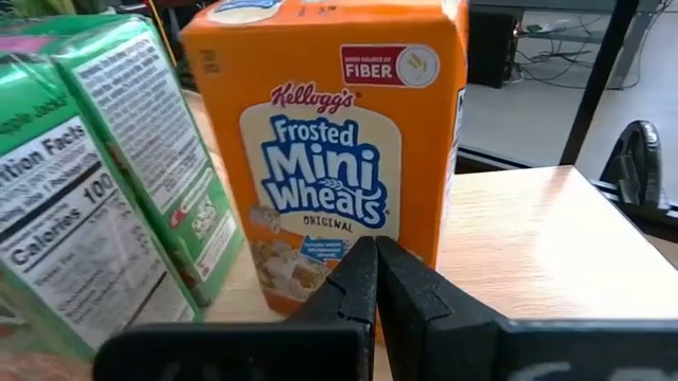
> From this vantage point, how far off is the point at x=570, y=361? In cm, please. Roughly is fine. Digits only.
4
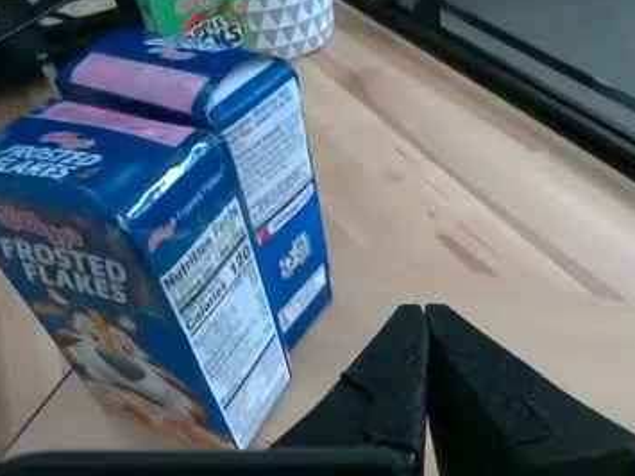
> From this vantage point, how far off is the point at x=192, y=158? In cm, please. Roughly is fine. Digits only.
17
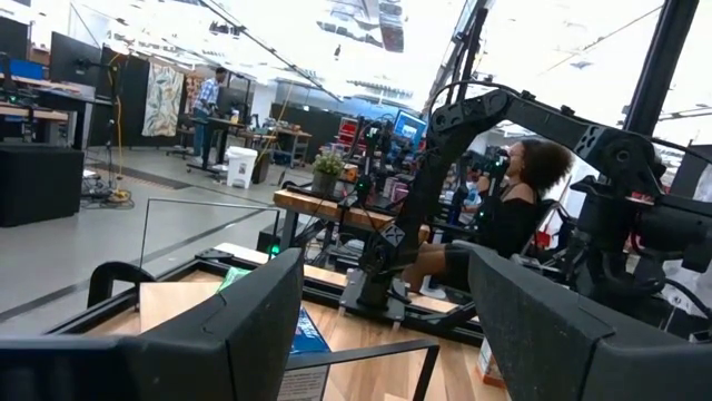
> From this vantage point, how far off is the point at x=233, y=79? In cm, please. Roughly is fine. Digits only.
535
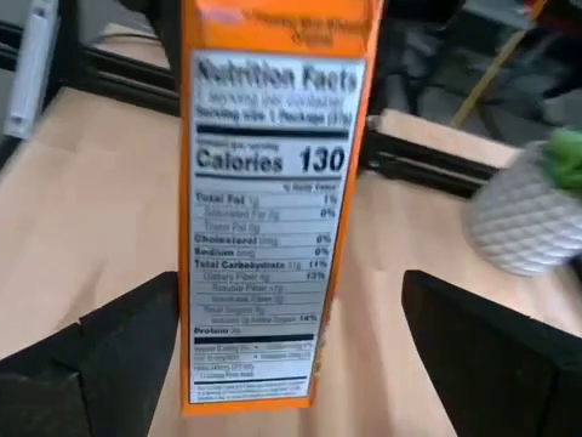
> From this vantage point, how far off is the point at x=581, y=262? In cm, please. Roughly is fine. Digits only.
58
